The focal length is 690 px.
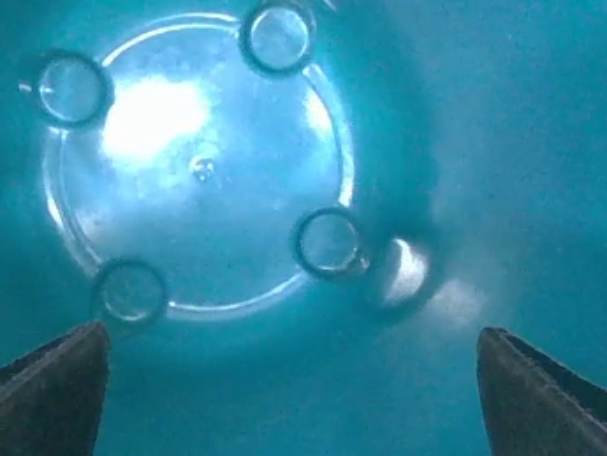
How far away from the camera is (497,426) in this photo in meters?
0.130

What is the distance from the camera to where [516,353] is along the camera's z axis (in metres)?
0.123

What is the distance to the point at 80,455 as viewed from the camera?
0.131 m

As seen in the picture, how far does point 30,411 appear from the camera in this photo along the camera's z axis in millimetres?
110

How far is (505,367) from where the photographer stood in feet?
0.410

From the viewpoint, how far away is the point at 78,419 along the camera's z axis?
130mm

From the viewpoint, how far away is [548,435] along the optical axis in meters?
0.101
